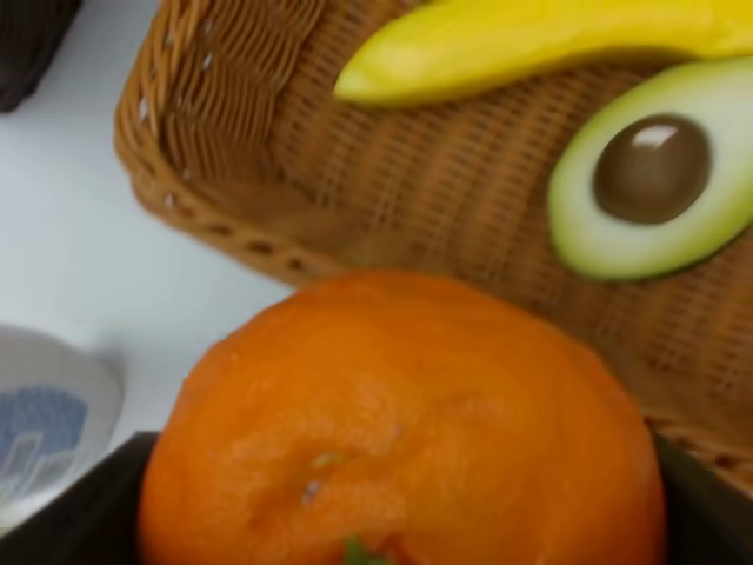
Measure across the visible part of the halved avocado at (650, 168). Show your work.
Physical span ≈ 6.6 cm
Edges: (650, 79), (650, 276)
Span in the image = 276 − 79 = 197 px
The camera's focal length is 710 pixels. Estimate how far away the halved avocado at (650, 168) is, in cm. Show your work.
Distance = focal length × physical span ÷ span in the image = 710 × 6.6 ÷ 197 = 23.8 cm
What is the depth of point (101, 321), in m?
0.284
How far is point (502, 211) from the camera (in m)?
0.277
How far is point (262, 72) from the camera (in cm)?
26.6
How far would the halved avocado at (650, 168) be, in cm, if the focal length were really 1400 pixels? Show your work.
Distance = focal length × physical span ÷ span in the image = 1400 × 6.6 ÷ 197 = 46.9 cm
